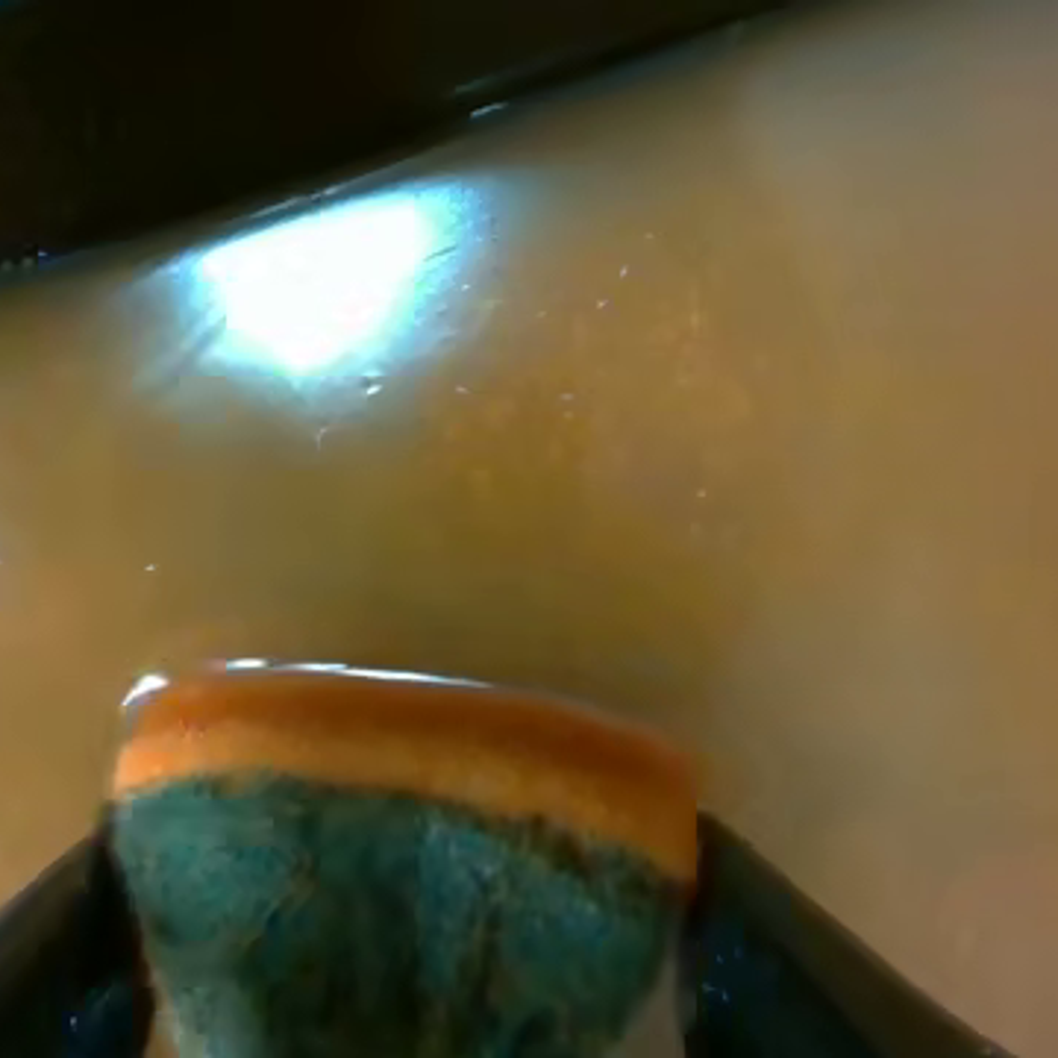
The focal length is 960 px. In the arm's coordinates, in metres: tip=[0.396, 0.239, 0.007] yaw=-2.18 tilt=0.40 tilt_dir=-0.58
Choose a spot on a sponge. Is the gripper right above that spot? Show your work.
Sponge: pixel (401, 777)
Spot straight below the gripper: (406, 869)
Gap right in the picture ≈ 0.000 m
Gap up in the picture ≈ 0.014 m
Picture right, in the arm's axes = (cos(yaw), sin(yaw)) = (cos(-2.18), sin(-2.18)) = (-0.572, -0.820)
Picture up, in the arm's axes = (-sin(yaw), cos(yaw)) = (0.820, -0.572)
Move = gap right * picture right + gap up * picture up = 0.000 * (-0.572, -0.820) + 0.014 * (0.820, -0.572) = (0.011, -0.008) m
Target = tip + move = (0.396, 0.239) + (0.011, -0.008) = (0.407, 0.231) m
Length of the move = sqrt(0.011^2 + (-0.008)^2) = 0.014 m
Lined up (within 0.02 m)? 0.014 < 0.02, so yes
